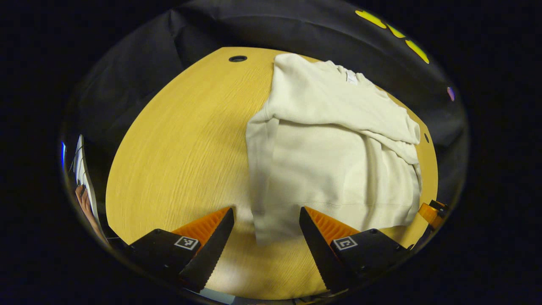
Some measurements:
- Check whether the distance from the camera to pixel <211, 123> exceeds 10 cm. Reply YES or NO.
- YES
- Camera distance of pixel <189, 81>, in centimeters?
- 25 cm
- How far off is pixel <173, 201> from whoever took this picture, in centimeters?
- 15 cm
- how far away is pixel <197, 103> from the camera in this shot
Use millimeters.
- 218 mm
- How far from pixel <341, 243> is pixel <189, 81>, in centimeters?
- 41 cm
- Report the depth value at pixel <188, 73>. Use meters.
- 0.26 m
